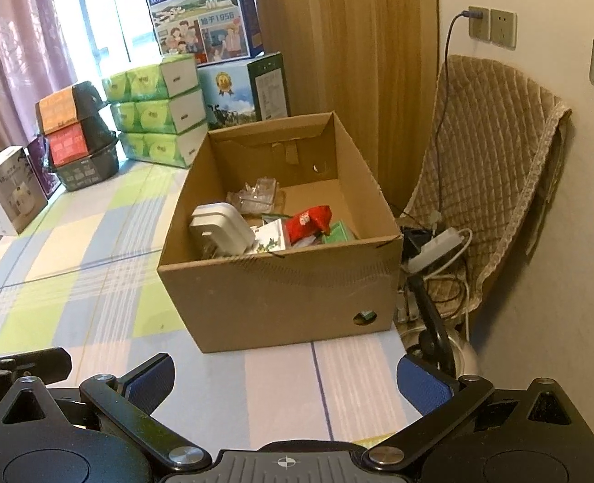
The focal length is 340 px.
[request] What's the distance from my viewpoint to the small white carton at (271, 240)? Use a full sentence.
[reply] From the viewpoint of this photo, the small white carton at (271, 240) is 39.2 centimetres away.
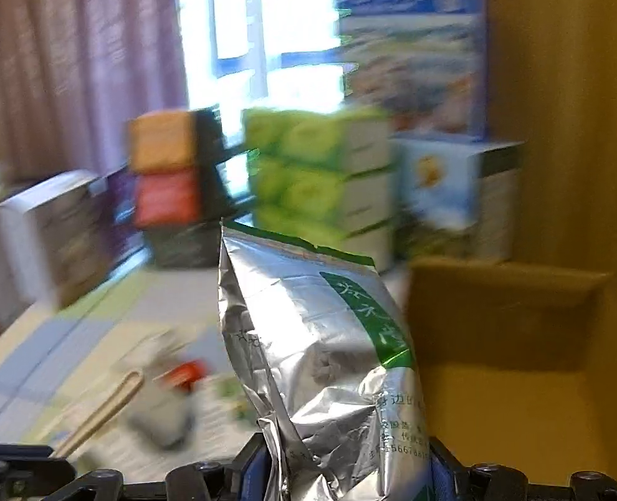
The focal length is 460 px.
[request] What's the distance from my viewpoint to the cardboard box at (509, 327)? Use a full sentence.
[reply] From the viewpoint of this photo, the cardboard box at (509, 327) is 45.6 centimetres away.
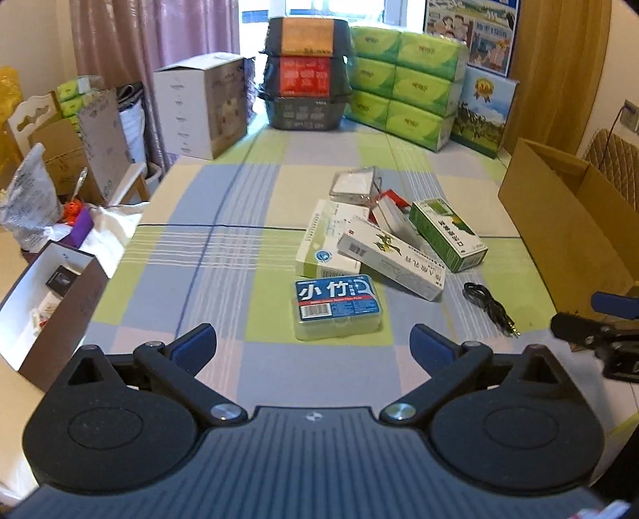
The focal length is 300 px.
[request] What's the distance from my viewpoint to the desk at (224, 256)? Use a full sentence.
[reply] From the viewpoint of this photo, the desk at (224, 256) is 35.8 centimetres away.
